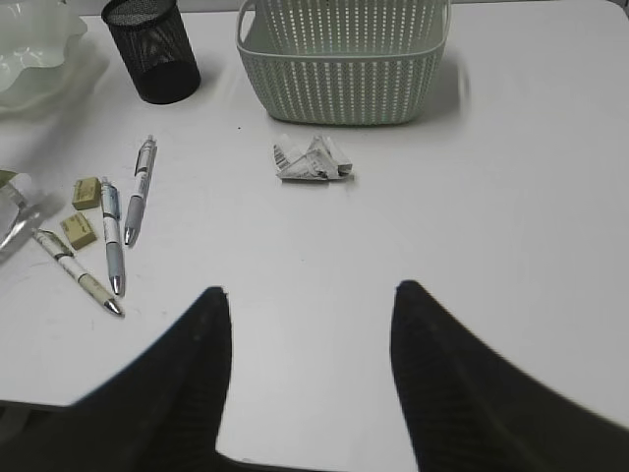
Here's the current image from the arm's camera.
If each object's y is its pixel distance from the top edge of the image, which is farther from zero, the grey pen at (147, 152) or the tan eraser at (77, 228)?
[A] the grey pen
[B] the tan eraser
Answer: [B] the tan eraser
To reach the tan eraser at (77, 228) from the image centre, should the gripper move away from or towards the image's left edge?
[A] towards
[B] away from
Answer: [A] towards
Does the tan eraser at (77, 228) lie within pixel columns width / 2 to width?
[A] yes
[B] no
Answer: [B] no
